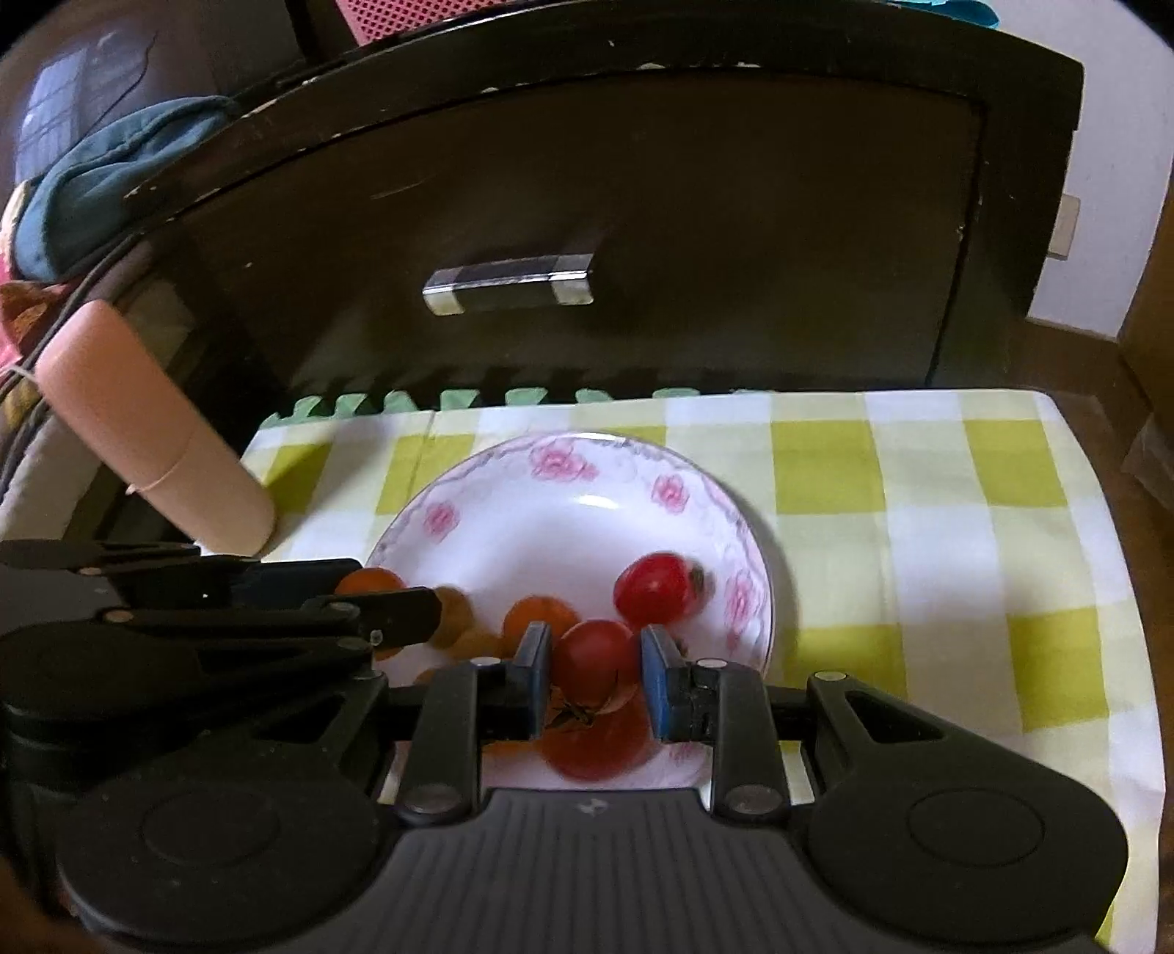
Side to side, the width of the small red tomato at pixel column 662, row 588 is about 3.9 cm.
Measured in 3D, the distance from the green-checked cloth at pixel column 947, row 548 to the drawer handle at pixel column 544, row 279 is 23.0 cm.
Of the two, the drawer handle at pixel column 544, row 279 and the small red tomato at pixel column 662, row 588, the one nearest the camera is the small red tomato.
